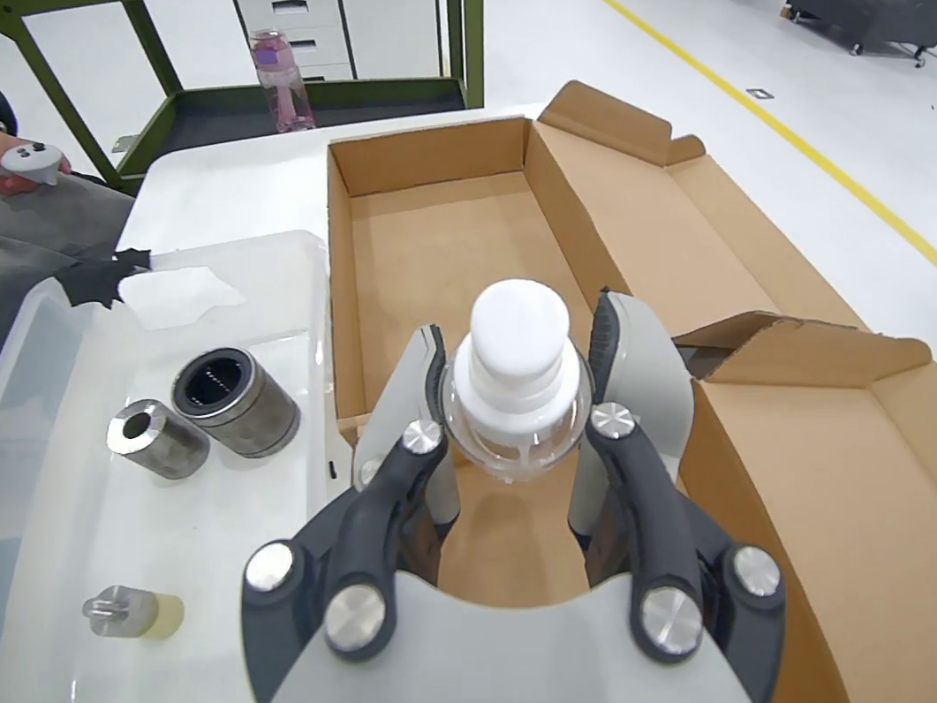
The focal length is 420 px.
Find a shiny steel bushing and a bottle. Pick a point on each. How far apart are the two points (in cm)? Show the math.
Shiny steel bushing: at (253, 421), depth ≈ 27.3 cm
Bottle: at (274, 58), depth ≈ 70.9 cm
Offset in the image plane ≈ 59.5 cm
Depth offset = 70.9 − 27.3 = 43.6 cm
Distance = √(offset in the image plane² + depth offset²) = √(59.5² + 43.6²) = 73.8 cm
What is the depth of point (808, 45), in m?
2.758
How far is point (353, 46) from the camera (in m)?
1.681
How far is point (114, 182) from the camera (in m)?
0.681
